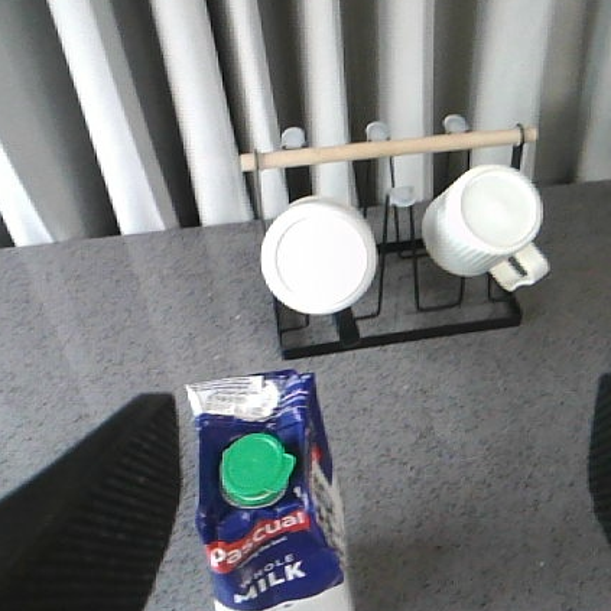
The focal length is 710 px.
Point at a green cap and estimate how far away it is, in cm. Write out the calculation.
Position in the image: (256, 467)
Endpoints: (220, 470), (292, 470)
Size in pixels = 292 - 220 = 72 px
Physical size ≈ 3.4 cm
Distance = focal length · physical size / size in pixels = 710 · 3.4 / 72 = 33.5 cm
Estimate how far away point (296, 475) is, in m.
0.34
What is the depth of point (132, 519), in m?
0.09
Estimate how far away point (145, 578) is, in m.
0.09
